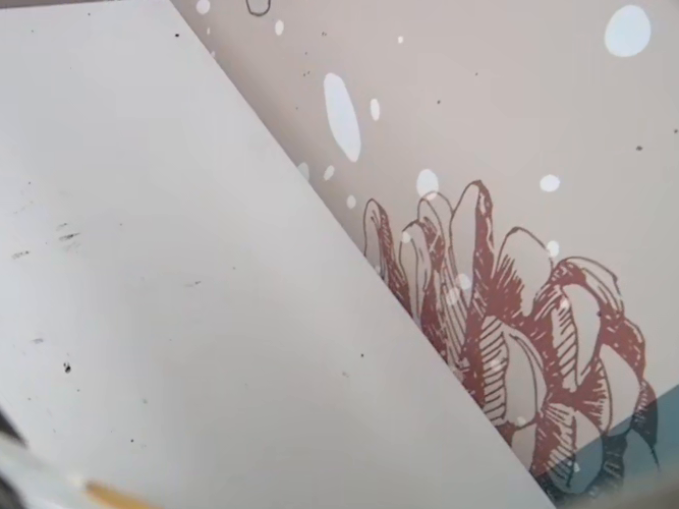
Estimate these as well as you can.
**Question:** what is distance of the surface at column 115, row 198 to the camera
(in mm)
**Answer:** Around 478 millimetres.

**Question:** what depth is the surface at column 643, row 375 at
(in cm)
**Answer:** I'd estimate 46.2 centimetres.

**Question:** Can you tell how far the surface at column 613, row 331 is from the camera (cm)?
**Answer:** Looks like 46.9 centimetres.

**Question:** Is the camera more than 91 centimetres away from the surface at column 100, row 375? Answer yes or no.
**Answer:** No

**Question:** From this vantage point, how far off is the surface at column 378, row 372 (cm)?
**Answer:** About 48.9 centimetres.

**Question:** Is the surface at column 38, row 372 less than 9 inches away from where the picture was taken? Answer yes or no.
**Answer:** No

